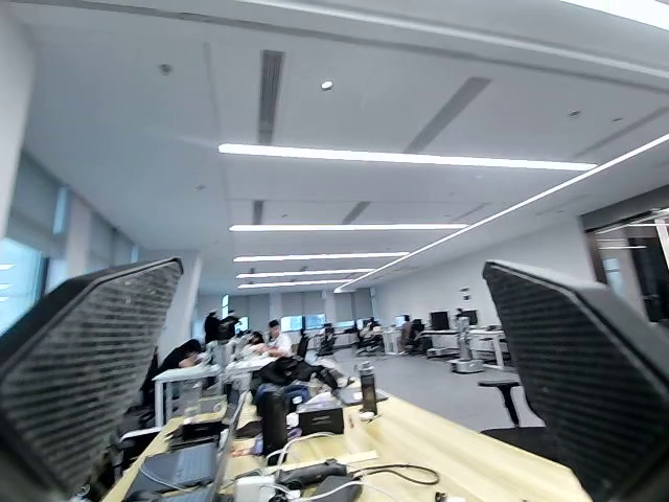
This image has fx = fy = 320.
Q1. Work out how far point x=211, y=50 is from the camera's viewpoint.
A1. 67.2 inches

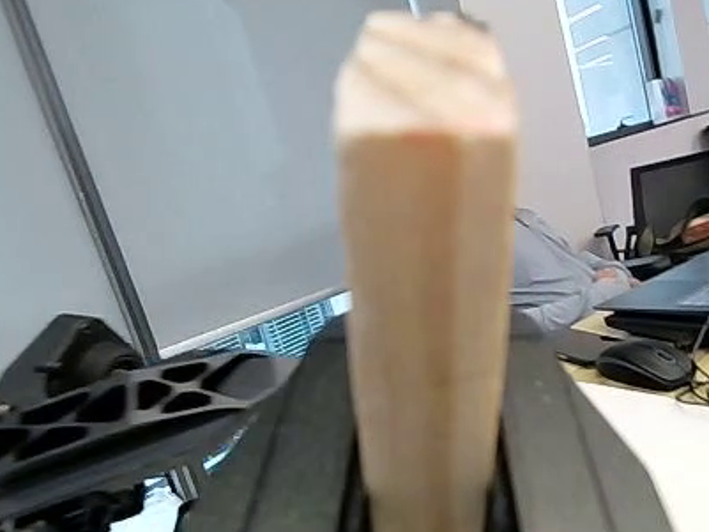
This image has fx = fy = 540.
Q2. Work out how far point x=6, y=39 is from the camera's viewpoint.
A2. 50.5 inches

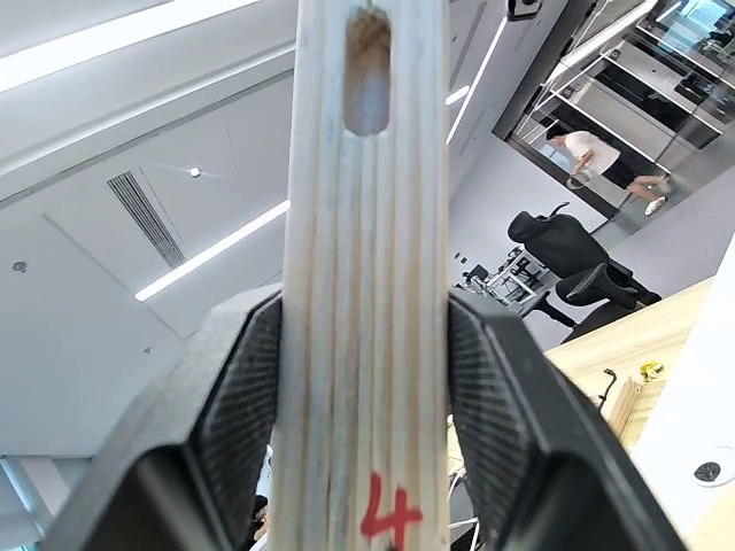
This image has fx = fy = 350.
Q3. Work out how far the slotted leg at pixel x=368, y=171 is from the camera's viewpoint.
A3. 3.4 inches

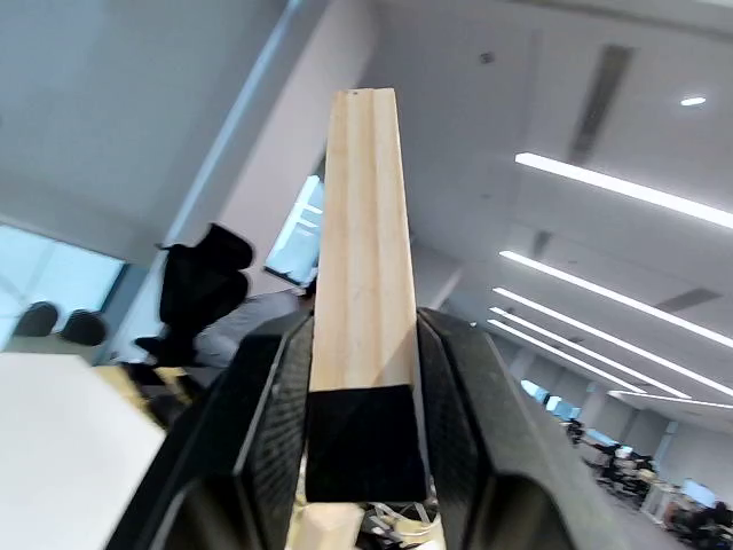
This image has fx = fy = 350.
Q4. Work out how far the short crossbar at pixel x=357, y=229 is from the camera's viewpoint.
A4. 4.6 inches

